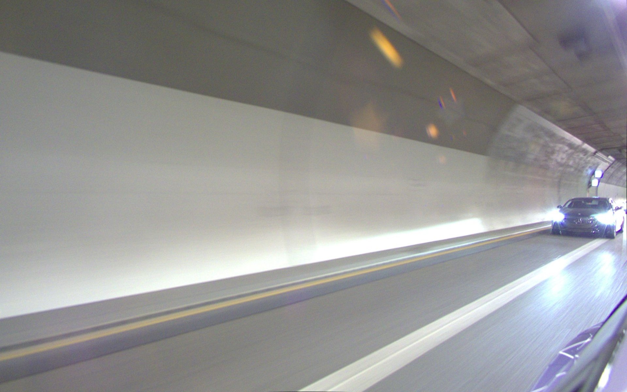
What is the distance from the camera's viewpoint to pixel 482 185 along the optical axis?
13074 millimetres

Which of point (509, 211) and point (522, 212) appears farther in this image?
point (522, 212)

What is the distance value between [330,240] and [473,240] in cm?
552

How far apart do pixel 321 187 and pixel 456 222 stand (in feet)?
20.6

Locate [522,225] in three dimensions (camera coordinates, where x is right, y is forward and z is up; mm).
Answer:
(9685, 14708, -1473)

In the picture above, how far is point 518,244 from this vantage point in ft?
32.4

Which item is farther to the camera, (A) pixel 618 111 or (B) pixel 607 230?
(A) pixel 618 111

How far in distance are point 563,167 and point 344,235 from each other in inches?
826

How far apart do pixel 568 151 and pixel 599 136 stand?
216cm

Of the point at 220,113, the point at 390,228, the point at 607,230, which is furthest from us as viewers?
the point at 607,230

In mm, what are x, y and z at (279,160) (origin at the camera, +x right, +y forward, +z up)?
(-597, 6552, 613)

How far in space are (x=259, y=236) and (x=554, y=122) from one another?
1638cm

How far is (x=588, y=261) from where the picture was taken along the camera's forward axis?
738cm

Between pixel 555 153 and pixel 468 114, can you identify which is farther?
pixel 555 153

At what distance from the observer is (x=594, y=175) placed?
95.7 feet

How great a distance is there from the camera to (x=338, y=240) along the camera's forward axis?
730cm

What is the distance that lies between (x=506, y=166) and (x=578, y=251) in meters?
6.83

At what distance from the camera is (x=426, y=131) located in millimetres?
9762

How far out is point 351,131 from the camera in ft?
25.4

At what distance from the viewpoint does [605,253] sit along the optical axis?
837cm

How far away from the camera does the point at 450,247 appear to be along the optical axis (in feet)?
29.4

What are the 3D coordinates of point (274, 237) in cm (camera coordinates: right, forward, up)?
(-67, 624, -85)

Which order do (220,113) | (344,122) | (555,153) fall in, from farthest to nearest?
(555,153), (344,122), (220,113)
